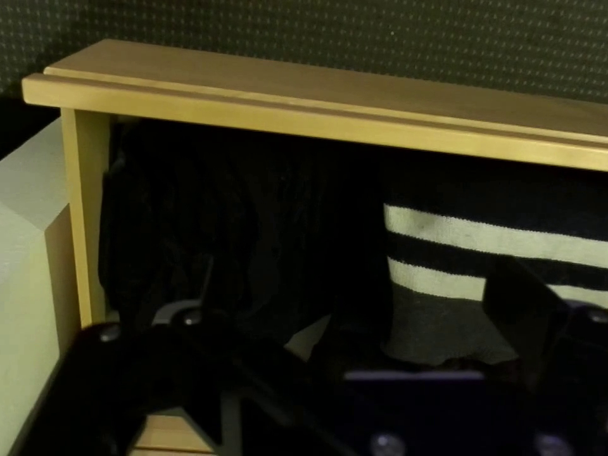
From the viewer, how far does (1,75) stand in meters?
1.00

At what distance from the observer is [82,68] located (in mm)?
375

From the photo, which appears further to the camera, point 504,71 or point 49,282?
point 504,71

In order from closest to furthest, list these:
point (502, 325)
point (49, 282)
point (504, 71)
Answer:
point (502, 325), point (49, 282), point (504, 71)

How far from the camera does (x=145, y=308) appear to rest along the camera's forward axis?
0.50m

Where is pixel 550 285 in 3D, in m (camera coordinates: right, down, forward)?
(0.235, 0.056, 0.461)

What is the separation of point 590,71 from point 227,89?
3.465 feet

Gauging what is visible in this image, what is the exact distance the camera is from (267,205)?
1.457 ft

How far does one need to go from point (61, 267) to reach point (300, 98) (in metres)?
0.36

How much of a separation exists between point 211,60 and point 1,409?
40.2cm

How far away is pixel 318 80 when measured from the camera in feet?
1.52

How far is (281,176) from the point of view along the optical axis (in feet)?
1.48

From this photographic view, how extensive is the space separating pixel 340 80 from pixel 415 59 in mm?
656

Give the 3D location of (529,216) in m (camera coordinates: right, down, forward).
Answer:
(0.199, -0.010, 0.426)

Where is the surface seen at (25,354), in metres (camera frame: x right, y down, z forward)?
(-0.290, 0.132, 0.466)

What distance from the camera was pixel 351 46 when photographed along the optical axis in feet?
3.40

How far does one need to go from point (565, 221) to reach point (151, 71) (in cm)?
38.8

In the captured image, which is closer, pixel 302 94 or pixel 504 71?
pixel 302 94

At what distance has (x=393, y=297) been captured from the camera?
475 millimetres

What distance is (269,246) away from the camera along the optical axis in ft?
1.51

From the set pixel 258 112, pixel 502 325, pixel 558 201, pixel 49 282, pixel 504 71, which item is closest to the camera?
pixel 502 325

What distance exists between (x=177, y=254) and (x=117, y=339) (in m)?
0.37

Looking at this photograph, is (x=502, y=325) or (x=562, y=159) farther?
(x=562, y=159)
